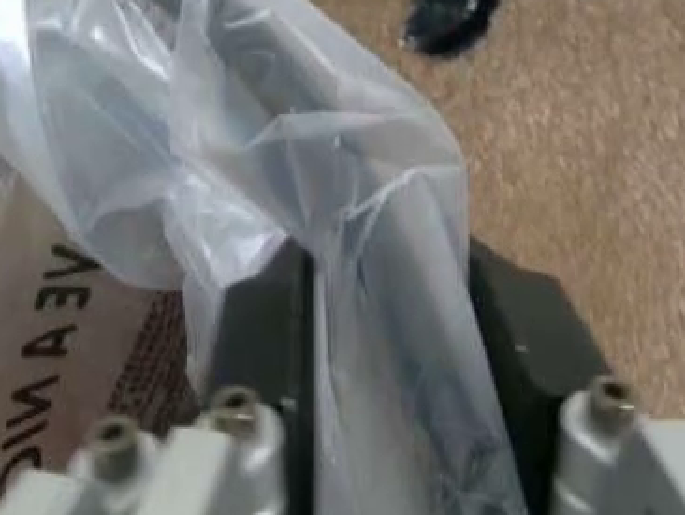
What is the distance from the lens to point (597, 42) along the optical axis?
1.171 ft

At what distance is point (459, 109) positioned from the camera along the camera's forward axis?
365 mm

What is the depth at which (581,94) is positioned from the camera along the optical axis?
354 millimetres

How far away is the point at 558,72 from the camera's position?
0.36 m

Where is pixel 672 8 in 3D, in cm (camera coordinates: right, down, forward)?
(18.7, -10.6, 35.2)

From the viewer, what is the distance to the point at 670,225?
13.10 inches

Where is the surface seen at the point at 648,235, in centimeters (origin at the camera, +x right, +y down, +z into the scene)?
(16.5, -0.9, 33.4)

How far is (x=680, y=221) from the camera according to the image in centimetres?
33.2

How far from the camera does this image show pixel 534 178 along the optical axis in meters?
0.35

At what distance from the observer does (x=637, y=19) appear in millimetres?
355

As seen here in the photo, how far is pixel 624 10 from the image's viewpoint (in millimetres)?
357

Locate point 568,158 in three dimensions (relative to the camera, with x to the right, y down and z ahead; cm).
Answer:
(12.7, -4.2, 34.9)
